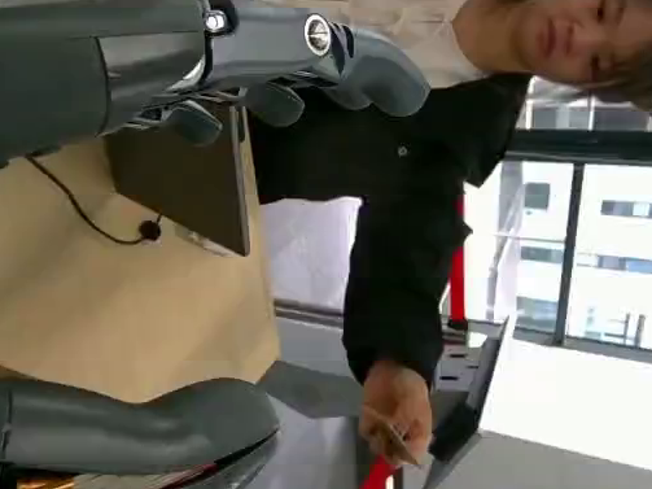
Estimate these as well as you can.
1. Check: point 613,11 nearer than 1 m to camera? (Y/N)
Y.
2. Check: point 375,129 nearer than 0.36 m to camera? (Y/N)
N.
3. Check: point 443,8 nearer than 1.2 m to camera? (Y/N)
Y.
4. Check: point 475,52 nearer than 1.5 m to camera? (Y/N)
Y.
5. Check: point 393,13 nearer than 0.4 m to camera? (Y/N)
N.
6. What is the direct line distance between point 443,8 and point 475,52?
Around 0.072 m.
